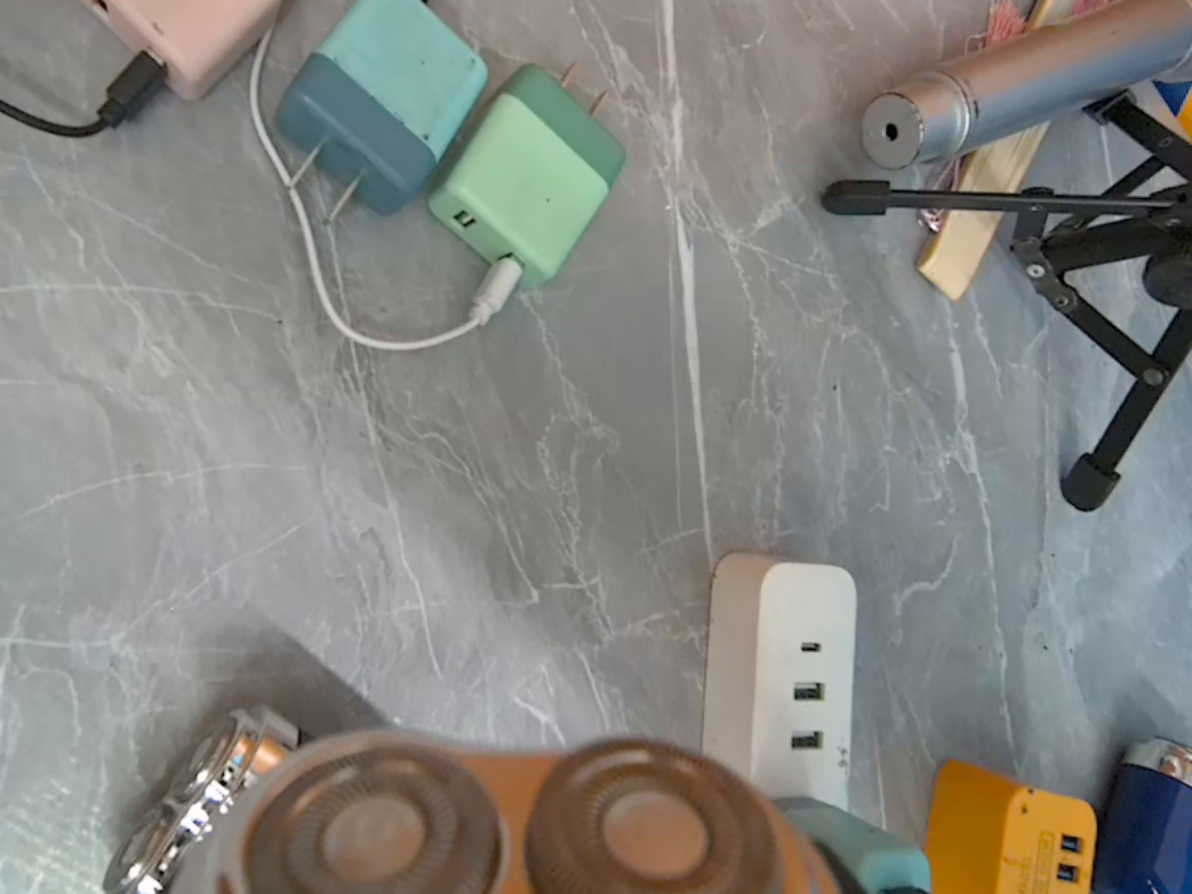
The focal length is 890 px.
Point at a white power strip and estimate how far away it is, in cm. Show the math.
Pixel: (781, 616)
Edges: (707, 674), (850, 683)
Span in pixels = √((850 - 707)² + (683 - 674)²) = 143 px
Real span ≈ 4.6 cm
Depth = focal length × real span / span in pixels = 890 × 4.6 / 143 = 28.6 cm
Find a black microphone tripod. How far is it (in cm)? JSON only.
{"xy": [1150, 226], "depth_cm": 30.9}
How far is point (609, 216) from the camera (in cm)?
29.3
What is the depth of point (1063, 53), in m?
0.331
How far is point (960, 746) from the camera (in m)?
0.343
